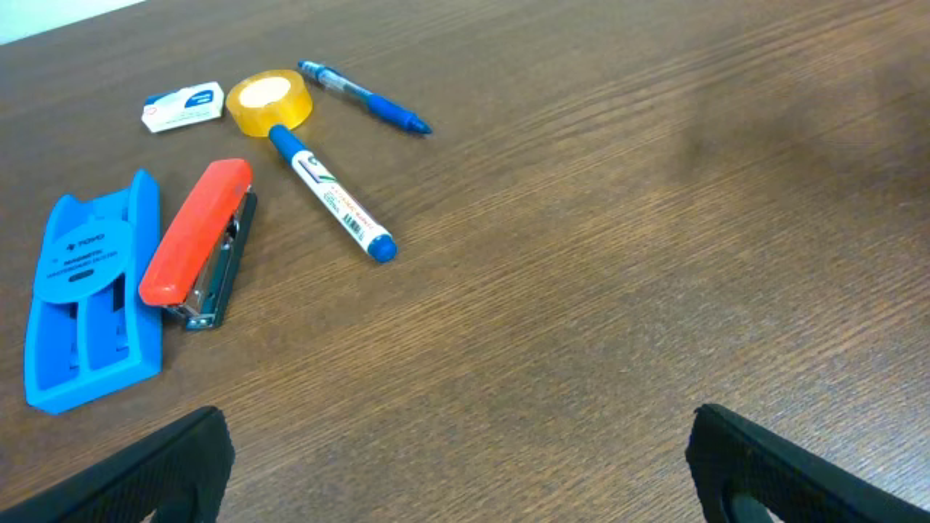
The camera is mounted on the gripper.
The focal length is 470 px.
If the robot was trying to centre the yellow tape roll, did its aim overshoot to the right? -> yes
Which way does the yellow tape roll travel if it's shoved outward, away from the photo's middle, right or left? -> left
